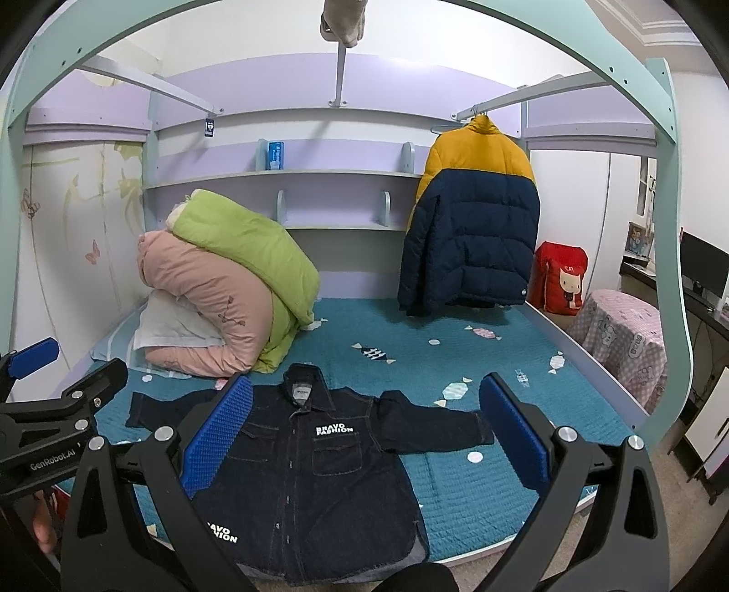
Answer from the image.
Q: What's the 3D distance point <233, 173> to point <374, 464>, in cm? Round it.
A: Approximately 111 cm.
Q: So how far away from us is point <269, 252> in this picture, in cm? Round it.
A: Approximately 87 cm.
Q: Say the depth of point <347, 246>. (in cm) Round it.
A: Approximately 127 cm.
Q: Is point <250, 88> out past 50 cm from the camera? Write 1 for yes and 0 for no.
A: 1
